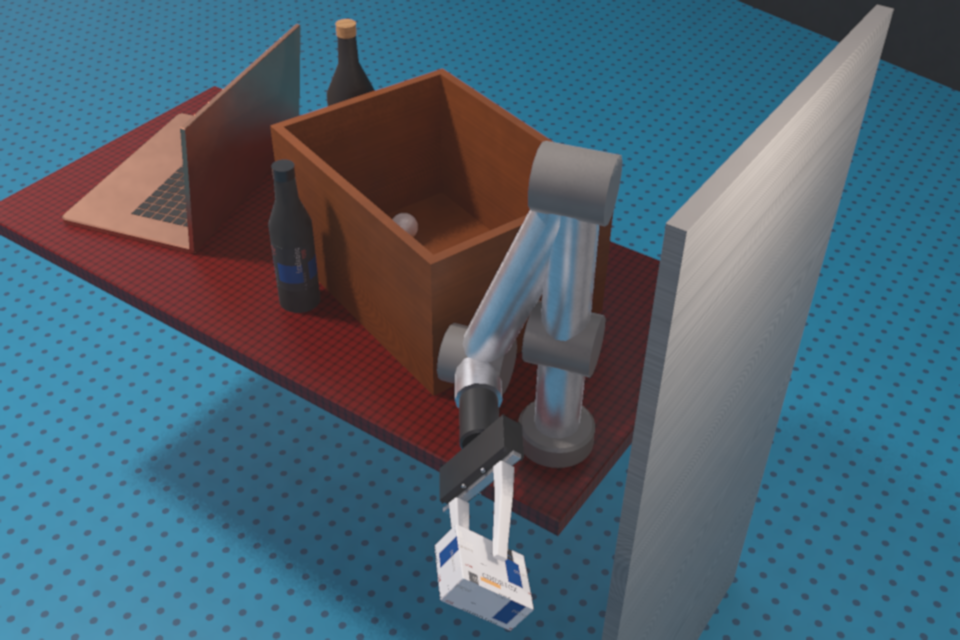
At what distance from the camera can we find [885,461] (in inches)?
86.57

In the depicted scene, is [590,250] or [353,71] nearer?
[590,250]

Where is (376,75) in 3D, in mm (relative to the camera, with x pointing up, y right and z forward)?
(799, -338, 3457)

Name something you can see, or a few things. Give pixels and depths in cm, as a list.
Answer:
- box [482, 578]: 104.1 cm

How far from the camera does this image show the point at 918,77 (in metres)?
3.49

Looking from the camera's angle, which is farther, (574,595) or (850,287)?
(850,287)

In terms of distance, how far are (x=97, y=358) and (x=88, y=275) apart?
2.814 feet

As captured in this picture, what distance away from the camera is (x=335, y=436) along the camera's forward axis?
223.3 centimetres

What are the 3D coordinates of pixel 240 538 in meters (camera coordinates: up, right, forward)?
(-0.419, -0.459, 2.028)

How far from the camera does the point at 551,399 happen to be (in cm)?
126.3

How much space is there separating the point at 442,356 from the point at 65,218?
2.489ft

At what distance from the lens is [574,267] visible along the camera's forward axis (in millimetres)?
1124

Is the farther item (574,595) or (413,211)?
(574,595)

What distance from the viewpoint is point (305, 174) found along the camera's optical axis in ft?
4.82

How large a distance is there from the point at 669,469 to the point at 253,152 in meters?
0.91

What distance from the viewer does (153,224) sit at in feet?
5.49

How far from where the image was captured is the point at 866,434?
225.7 cm

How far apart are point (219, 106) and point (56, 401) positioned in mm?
1042
